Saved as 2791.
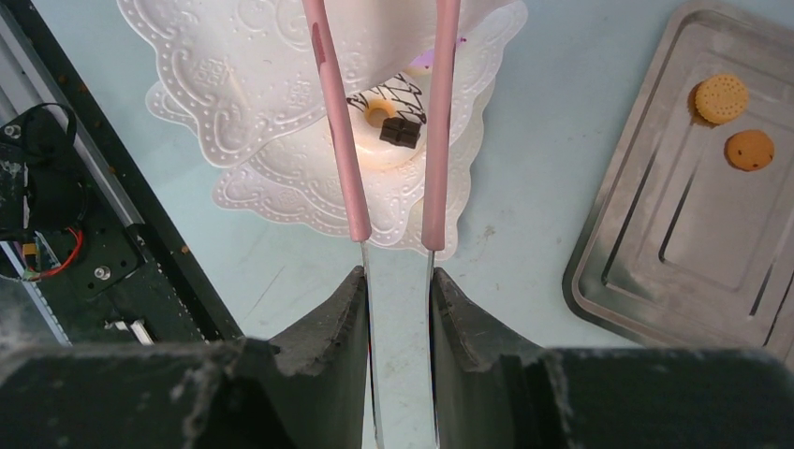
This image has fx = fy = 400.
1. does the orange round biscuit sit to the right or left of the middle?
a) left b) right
b) right
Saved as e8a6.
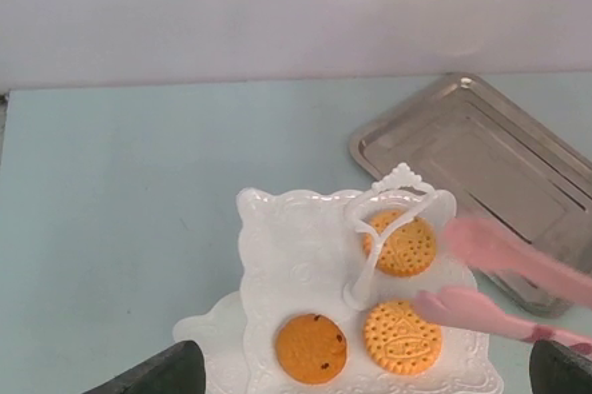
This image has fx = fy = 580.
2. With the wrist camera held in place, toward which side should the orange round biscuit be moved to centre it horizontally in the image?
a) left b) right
a) left
